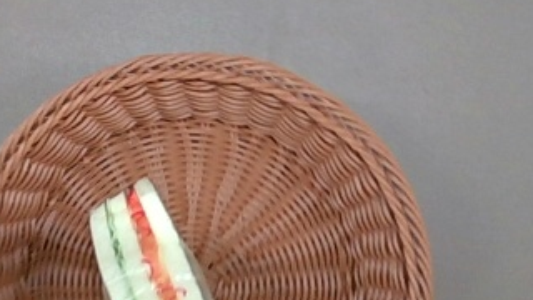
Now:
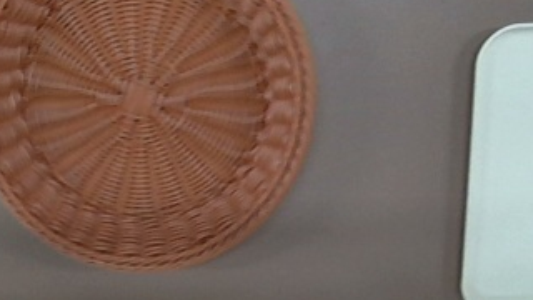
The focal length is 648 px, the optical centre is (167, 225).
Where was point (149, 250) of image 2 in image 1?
out of view
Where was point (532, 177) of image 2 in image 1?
out of view
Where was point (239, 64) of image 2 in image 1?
[324, 258]
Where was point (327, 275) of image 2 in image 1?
out of view
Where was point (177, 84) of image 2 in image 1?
[242, 272]
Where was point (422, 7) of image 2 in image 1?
out of view
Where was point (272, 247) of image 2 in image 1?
out of view
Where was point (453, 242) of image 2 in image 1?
out of view
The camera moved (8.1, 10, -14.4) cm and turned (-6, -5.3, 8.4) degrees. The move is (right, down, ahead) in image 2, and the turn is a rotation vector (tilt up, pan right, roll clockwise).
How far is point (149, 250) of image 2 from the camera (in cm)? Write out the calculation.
Match in image 1: out of view, so can't triangulate
Estimated depth ~ 57.9 cm
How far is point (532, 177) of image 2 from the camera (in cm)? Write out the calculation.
Match in image 1: out of view, so can't triangulate
Estimated depth ~ 57.8 cm
